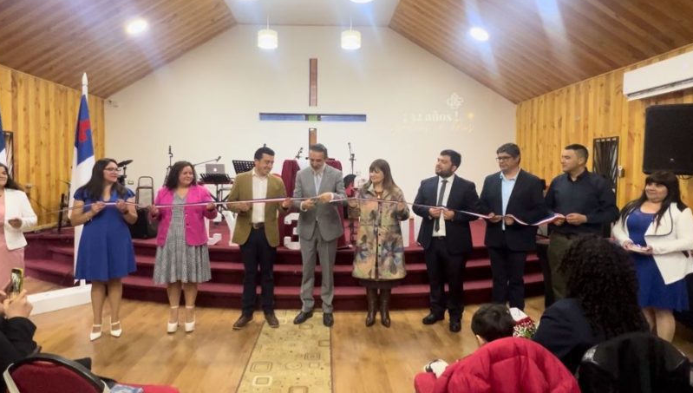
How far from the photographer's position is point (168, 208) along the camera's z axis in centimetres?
376

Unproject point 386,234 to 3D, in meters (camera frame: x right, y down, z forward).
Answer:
(0.36, 0.34, 4.15)

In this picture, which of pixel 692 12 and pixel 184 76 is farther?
pixel 184 76

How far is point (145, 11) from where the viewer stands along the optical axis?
617cm

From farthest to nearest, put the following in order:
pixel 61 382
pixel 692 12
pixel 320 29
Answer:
pixel 320 29, pixel 692 12, pixel 61 382

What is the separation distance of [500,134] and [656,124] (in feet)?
14.5

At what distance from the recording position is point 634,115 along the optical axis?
594 centimetres

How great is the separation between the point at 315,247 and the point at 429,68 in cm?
598

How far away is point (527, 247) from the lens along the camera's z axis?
12.7ft

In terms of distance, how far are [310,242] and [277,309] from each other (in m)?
1.00

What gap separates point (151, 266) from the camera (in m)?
5.31

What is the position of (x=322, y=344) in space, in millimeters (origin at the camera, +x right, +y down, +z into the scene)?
(-200, 1210, 3737)

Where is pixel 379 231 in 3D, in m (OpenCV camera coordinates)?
(0.30, 0.31, 4.16)

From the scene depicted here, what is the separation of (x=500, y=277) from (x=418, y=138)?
5.26 m

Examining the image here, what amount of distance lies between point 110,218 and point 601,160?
6359 mm

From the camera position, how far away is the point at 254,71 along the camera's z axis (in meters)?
9.00

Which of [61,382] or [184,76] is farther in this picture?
[184,76]

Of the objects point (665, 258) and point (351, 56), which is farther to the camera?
point (351, 56)

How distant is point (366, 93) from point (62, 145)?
18.4 feet

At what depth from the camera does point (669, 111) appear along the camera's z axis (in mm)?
4707

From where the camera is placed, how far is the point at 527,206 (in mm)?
3889

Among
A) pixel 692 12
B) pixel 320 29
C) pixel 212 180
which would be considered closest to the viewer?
pixel 692 12

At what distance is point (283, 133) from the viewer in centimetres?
912
